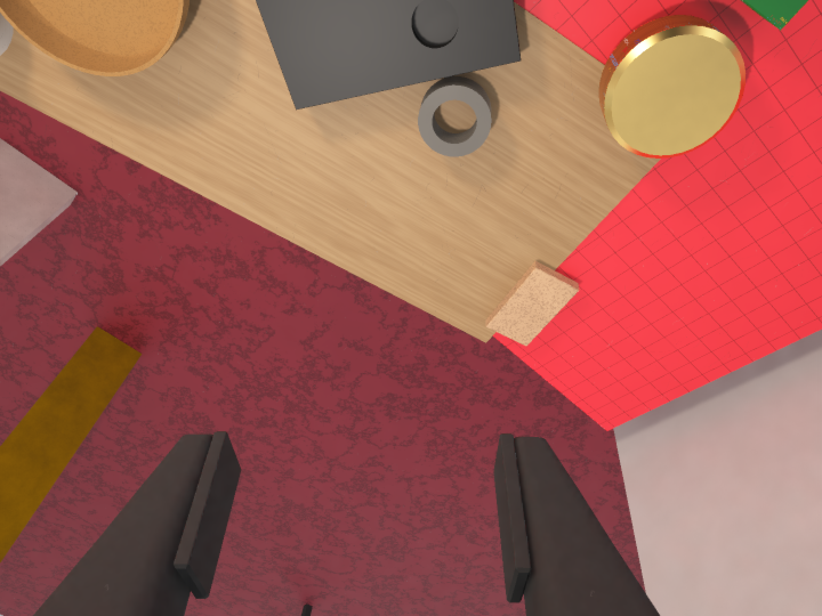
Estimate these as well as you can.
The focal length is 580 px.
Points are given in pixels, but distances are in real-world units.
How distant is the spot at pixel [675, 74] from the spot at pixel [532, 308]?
8.7 inches

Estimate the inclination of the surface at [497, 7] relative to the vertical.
90 deg

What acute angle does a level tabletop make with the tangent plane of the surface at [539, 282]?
0 deg

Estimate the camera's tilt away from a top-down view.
40 deg

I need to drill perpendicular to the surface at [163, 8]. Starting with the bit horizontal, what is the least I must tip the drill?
90 deg

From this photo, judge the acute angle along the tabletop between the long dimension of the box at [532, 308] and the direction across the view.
63 deg

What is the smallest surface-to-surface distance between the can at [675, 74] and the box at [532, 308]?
4.9 inches

